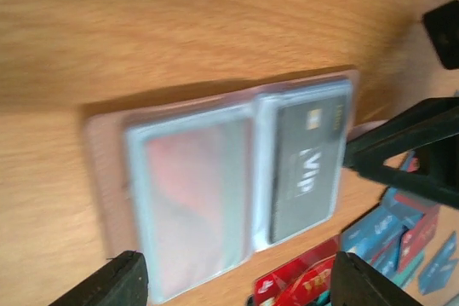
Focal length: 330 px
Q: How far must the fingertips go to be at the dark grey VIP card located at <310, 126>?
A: Around 107 millimetres.
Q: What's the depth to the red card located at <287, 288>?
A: Around 247 millimetres.
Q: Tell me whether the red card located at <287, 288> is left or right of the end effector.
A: Right.
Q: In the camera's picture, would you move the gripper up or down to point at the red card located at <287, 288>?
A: Down.
